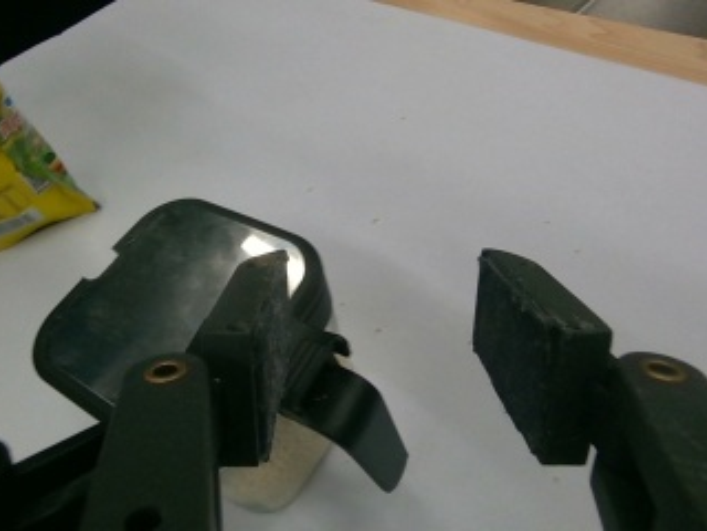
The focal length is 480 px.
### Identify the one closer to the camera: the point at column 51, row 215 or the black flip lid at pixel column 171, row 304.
the black flip lid at pixel column 171, row 304

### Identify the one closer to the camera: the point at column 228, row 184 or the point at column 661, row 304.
the point at column 661, row 304

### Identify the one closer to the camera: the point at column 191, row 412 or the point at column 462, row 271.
the point at column 191, row 412

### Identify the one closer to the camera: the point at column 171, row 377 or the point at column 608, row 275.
the point at column 171, row 377

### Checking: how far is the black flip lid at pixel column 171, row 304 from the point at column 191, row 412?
91 mm

